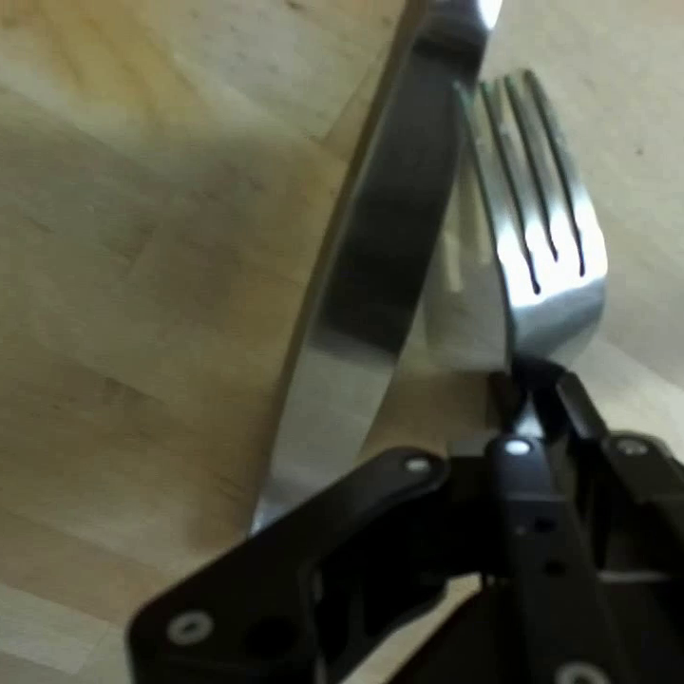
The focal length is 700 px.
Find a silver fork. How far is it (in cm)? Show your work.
Position in the image: (543, 224)
Edges: (512, 74), (568, 362)
Span in the image = √((568 − 512)² + (362 − 74)²) = 293 px
Physical span ≈ 6.3 cm
Distance from the camera = focal length × physical span / span in the image = 700 × 6.3 / 293 = 15.1 cm
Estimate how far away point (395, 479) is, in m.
0.115
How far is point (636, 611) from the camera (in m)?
0.089
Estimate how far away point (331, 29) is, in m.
0.130
